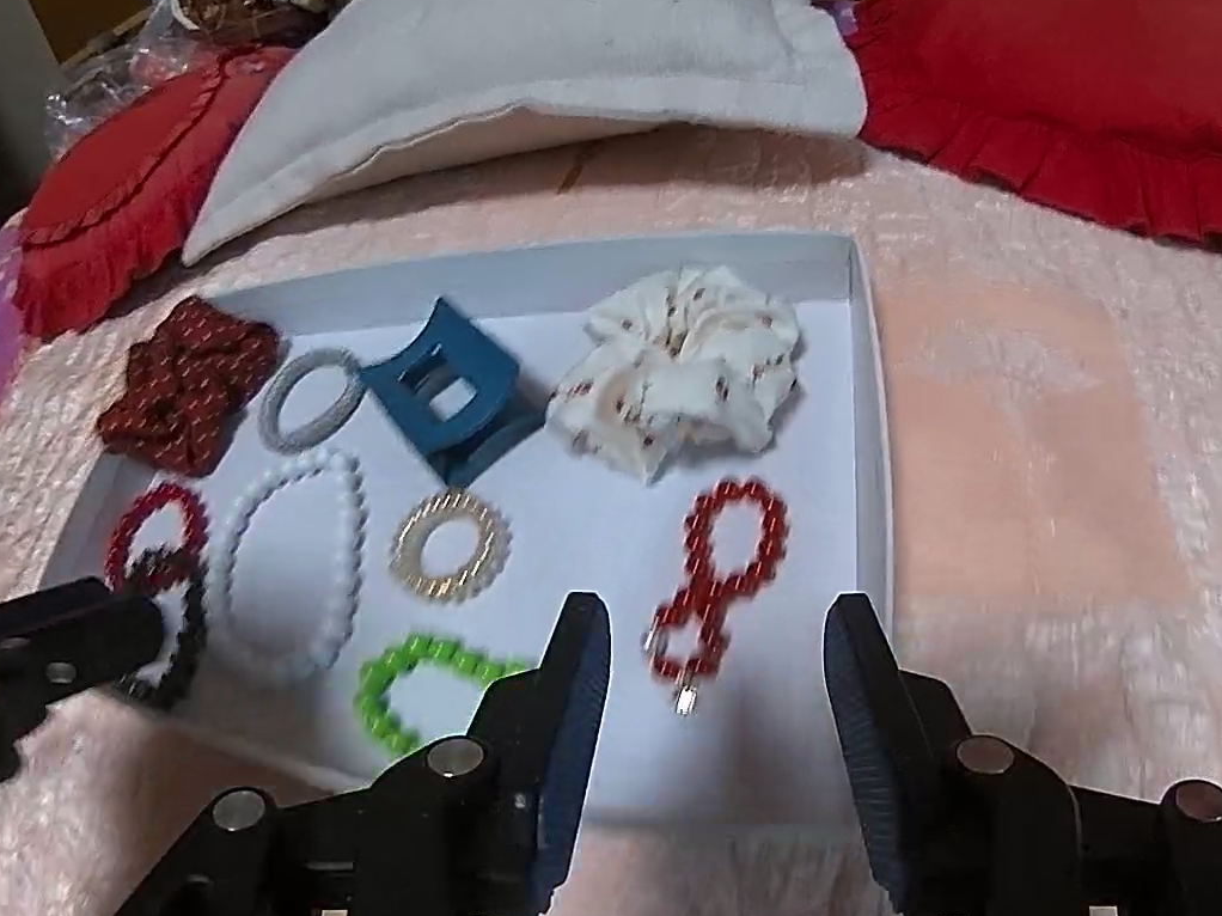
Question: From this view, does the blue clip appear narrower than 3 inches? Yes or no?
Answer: Yes

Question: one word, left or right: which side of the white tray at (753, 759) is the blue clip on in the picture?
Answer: left

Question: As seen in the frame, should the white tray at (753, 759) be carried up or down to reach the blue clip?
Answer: up

